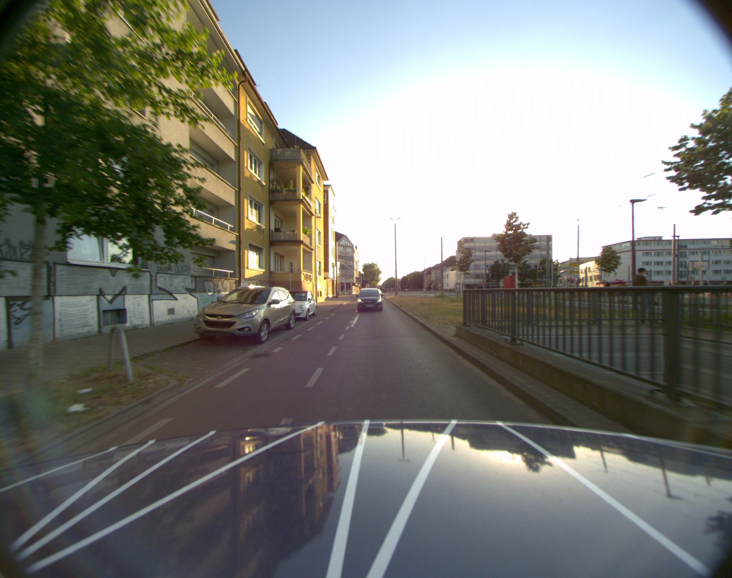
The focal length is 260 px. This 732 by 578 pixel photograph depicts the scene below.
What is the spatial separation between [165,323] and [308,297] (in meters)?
6.11

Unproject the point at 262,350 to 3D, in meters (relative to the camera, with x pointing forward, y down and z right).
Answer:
(7.23, 1.64, -2.96)

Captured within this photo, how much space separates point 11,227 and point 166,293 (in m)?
8.97

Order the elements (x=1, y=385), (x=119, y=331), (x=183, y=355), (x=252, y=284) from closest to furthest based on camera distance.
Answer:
(x=1, y=385) → (x=183, y=355) → (x=119, y=331) → (x=252, y=284)

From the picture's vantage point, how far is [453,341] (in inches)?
288

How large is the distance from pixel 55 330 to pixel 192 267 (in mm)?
5795

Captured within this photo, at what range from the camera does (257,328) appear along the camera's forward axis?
7084mm

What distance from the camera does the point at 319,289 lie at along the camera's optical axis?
27585mm

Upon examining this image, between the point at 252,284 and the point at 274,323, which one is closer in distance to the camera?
the point at 274,323

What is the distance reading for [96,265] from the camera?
7.93 metres

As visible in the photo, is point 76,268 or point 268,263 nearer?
point 76,268

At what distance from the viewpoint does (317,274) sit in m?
25.5

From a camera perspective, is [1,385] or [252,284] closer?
[1,385]

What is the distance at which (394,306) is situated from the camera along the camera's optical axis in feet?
75.4

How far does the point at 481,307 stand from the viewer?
5.95m

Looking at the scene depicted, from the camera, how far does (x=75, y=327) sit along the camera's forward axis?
7168 mm

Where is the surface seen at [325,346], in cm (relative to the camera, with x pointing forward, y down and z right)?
(774, 163, -125)

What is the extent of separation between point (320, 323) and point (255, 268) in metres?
8.70

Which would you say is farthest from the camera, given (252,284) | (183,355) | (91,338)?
(252,284)

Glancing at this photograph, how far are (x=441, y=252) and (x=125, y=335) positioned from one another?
3247 centimetres

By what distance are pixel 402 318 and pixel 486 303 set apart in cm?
867

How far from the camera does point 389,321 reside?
42.3 feet

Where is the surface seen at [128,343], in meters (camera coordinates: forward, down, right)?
(7.35, 1.48, -6.82)
